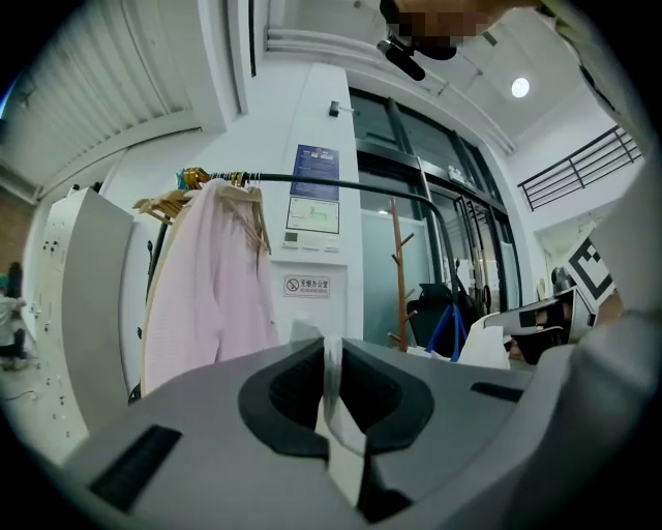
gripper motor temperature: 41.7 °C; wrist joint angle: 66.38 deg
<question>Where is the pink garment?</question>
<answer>The pink garment is hanging on the black clothes rack.</answer>
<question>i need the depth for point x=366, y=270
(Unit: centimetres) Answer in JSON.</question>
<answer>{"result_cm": 128.9}</answer>
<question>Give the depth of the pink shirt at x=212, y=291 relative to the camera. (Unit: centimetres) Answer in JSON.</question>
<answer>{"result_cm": 20.9}</answer>
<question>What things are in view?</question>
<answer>Clothes rack, hangers, pink garment, coat stand, wall signs, white cabinet, glass doors, railing</answer>
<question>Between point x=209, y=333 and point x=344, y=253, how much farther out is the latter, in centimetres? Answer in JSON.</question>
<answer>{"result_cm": 68.9}</answer>
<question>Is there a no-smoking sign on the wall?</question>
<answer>Yes, there is.</answer>
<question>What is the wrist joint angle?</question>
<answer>The wrist joint angle is 66.38 deg.</answer>
